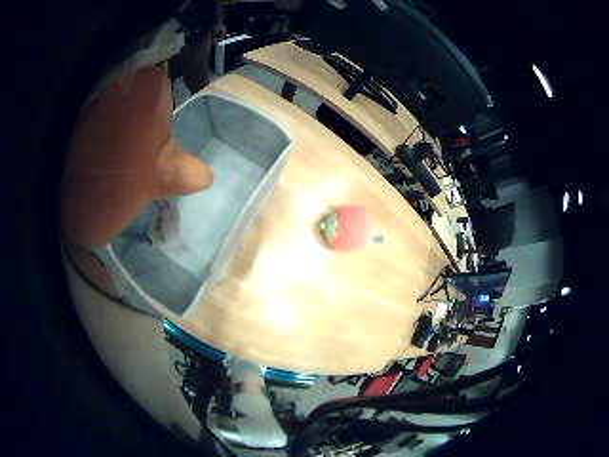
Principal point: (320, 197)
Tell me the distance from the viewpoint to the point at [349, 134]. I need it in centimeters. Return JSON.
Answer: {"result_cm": 80.6}
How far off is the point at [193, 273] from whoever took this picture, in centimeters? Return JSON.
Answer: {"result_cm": 23.0}
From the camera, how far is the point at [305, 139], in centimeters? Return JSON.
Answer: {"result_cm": 43.1}
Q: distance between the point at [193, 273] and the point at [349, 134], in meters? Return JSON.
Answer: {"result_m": 0.955}
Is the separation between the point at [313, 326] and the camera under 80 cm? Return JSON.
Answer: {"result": true}
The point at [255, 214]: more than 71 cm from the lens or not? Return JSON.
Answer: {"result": false}
